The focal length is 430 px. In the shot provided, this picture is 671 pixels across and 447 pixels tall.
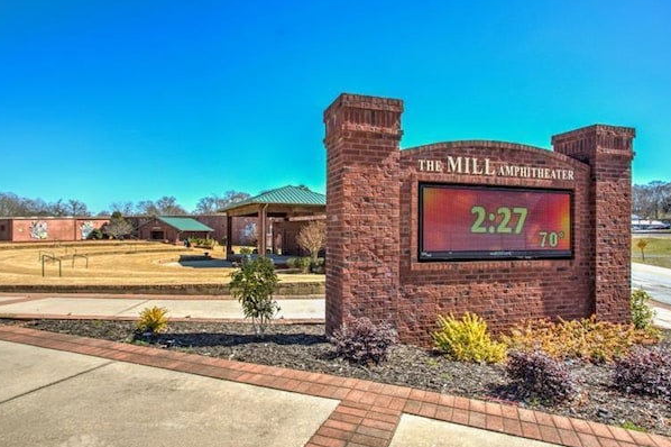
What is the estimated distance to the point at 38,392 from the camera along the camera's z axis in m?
3.63

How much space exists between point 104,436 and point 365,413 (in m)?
1.85

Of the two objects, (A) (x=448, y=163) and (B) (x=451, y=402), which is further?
(A) (x=448, y=163)

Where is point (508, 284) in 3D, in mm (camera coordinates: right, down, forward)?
(2630, 928, 6496)

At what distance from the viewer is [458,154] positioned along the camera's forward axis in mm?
6225

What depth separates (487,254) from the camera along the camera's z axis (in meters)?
6.37

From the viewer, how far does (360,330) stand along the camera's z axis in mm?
4761

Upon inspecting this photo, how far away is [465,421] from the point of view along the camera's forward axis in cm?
317

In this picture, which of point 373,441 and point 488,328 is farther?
point 488,328

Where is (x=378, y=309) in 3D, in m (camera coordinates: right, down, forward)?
(0.56, 1.12, 5.57)

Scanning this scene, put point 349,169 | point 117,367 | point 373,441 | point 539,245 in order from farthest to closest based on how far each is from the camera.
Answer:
point 539,245 → point 349,169 → point 117,367 → point 373,441

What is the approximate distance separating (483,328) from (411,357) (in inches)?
47.4

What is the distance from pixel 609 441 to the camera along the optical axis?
292 centimetres

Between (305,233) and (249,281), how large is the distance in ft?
48.3

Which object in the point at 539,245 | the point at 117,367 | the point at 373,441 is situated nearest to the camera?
the point at 373,441

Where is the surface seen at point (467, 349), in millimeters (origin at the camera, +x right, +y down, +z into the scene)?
(1601, 1533, 5186)

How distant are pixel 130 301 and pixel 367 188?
639 cm

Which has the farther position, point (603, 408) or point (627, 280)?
point (627, 280)

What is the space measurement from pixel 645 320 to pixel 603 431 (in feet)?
19.4

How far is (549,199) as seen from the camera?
676cm

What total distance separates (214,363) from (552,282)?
5283mm

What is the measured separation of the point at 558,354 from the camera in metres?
5.45

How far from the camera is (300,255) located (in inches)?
1000
